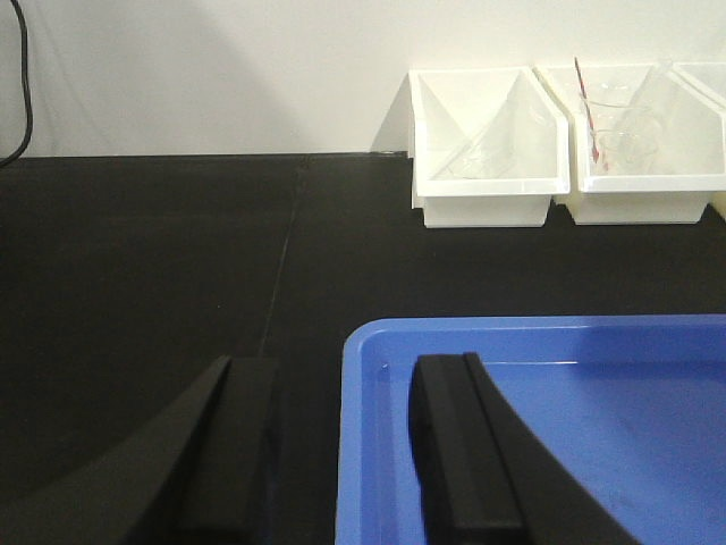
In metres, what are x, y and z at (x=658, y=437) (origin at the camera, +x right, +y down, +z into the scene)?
(0.210, 0.129, 0.385)

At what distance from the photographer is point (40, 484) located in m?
0.379

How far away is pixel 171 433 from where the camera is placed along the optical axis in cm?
8.3

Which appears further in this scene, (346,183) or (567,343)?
(346,183)

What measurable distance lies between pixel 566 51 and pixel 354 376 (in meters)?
0.531

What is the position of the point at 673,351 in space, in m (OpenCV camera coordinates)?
(0.250, 0.080, 0.437)

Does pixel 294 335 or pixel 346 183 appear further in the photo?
pixel 346 183

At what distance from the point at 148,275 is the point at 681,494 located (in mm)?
481

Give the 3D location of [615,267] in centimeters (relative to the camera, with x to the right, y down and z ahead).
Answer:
(25.8, 1.9, 55.0)

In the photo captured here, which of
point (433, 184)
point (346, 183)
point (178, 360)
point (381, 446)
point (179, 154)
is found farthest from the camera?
point (179, 154)

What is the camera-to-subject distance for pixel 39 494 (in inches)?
2.72

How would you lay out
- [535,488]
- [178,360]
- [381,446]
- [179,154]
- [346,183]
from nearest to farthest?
[535,488]
[381,446]
[178,360]
[346,183]
[179,154]

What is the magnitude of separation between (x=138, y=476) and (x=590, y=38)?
2.516 ft

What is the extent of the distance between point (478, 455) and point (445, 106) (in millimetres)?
707

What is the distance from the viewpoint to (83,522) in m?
0.063

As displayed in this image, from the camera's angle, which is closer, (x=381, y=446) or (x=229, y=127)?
(x=381, y=446)

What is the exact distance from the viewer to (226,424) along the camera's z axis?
0.091 metres

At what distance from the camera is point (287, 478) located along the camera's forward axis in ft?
1.235

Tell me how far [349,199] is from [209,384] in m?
0.588

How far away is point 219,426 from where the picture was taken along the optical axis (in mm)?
90

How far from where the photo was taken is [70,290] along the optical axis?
553 millimetres

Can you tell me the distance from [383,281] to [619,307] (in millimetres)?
212

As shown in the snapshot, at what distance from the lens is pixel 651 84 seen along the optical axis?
27.62 inches
